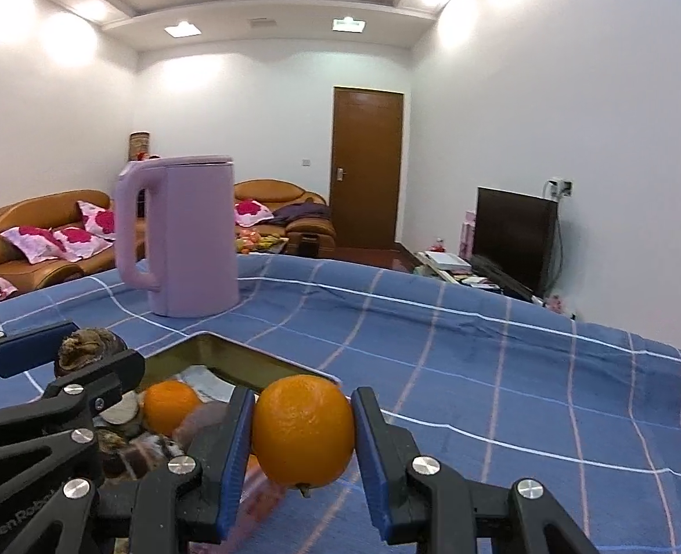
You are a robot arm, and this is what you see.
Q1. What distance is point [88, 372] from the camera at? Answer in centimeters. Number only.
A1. 11.0

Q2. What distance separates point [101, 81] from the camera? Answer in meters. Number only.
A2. 2.932

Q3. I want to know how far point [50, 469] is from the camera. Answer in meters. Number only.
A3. 0.057

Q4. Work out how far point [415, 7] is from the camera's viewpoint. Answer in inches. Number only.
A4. 110.8

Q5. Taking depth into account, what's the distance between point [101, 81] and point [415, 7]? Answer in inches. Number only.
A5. 137.0

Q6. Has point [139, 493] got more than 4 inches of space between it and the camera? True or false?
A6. false

